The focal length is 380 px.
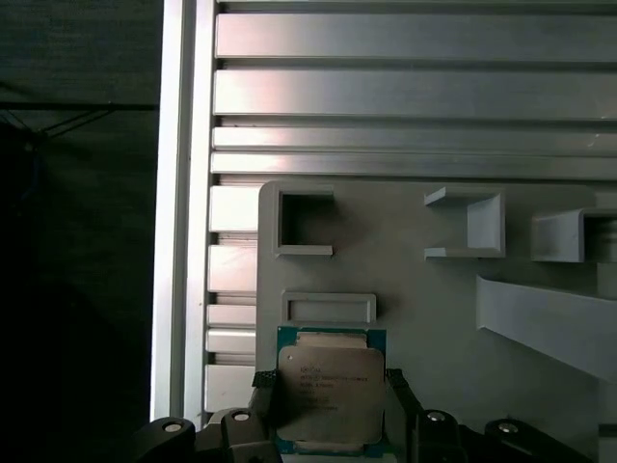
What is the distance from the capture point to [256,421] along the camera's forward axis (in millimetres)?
112

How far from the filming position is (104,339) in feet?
3.579

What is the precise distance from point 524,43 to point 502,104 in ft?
0.145

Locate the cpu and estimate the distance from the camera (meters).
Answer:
[330,391], 0.152 meters

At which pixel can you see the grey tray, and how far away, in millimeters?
(434, 309), 244 millimeters

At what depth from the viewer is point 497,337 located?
24.2 centimetres

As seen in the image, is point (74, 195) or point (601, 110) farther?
point (74, 195)

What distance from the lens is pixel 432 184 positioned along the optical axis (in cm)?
24.7

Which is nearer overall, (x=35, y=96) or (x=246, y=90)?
(x=246, y=90)

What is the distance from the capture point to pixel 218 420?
0.118 metres

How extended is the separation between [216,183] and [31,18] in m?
1.342

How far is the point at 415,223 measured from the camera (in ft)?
0.807

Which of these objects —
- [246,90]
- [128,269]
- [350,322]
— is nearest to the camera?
[350,322]

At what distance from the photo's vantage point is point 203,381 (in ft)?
0.837

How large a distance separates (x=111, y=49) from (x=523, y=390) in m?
1.331

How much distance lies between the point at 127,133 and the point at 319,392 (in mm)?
1166

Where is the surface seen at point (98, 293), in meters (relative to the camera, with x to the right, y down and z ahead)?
(-0.600, 0.168, 1.097)

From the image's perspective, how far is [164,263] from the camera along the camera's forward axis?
256mm

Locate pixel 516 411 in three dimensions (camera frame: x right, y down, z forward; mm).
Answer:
(133, 111, 240)
